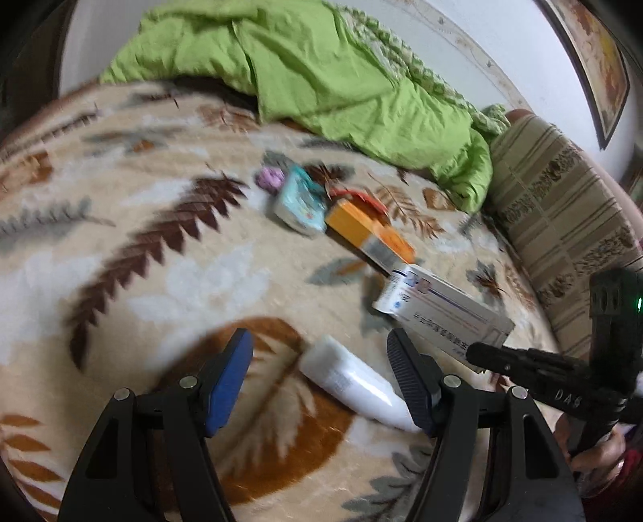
farther object (the leaf-patterned bedspread @ [140, 261] | the small purple wad @ [270, 178]):
The small purple wad.
the orange box @ [368, 235] distance from viewpoint:
247mm.
camera range to the crumpled green quilt @ [321, 76]:
366mm.
lens-to-white tube @ [354, 381] distance:
134mm.
sensor-to-pale blue packet @ [299, 200] distance:
234mm.
greater camera distance (the spot at [381, 231], the spot at [336, 431]):
The spot at [381, 231].
